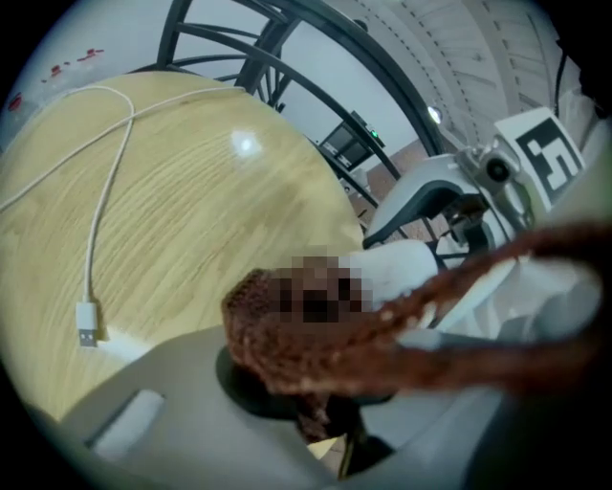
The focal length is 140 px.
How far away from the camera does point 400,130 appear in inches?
116.53

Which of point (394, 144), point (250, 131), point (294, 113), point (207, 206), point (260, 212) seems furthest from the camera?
point (394, 144)

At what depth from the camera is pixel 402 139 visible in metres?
3.18

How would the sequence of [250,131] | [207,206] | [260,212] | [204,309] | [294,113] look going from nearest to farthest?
1. [204,309]
2. [207,206]
3. [260,212]
4. [250,131]
5. [294,113]

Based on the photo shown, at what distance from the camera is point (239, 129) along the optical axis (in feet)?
0.46

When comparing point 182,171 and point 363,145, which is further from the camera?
point 363,145

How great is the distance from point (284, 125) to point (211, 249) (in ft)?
0.72

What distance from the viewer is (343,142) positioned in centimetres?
338.9

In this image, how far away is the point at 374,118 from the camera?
111.61 inches

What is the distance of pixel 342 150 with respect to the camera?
3.58 metres

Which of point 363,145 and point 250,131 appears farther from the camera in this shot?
point 363,145

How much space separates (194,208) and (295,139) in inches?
7.23

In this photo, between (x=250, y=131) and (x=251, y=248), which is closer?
(x=251, y=248)

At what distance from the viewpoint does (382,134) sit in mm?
3226

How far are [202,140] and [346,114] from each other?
0.45 metres

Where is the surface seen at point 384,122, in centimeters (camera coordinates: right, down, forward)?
(202.9, -308.4, 286.4)

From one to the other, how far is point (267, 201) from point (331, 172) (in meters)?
0.14

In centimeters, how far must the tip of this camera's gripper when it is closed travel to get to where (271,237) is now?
7.0

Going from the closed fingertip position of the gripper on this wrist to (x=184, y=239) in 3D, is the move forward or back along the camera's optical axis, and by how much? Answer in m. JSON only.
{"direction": "back", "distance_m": 0.028}

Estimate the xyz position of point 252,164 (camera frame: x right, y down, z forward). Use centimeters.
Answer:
(-5.7, -8.0, 13.6)

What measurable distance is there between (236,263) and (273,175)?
3.99 inches

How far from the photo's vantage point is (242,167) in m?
0.13

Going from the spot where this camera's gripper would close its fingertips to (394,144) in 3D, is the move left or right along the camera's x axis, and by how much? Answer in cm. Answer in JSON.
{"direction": "right", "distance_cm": 258.7}

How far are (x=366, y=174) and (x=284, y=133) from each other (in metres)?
4.68

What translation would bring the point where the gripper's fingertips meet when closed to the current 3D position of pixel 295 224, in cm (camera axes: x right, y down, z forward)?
(-1.9, -6.9, 3.6)

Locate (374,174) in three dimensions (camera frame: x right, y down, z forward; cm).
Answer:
(203.7, -198.5, 392.3)

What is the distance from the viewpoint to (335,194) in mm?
210
